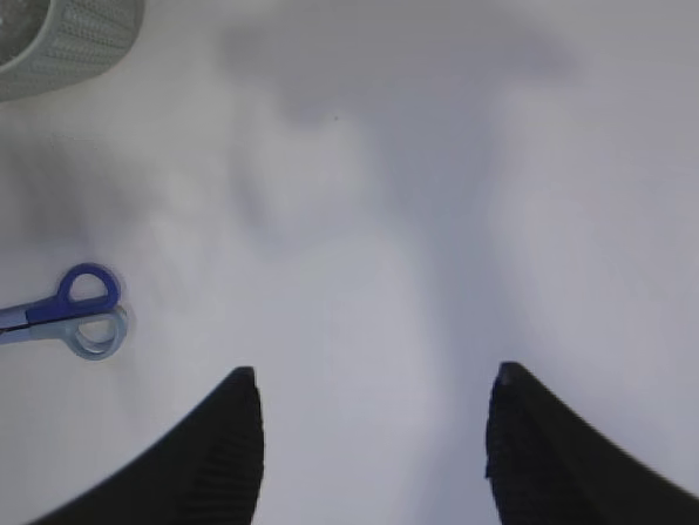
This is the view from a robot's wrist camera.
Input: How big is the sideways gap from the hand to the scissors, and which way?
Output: left: 6.7 inches
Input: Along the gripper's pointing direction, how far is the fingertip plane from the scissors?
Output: about 7.3 inches
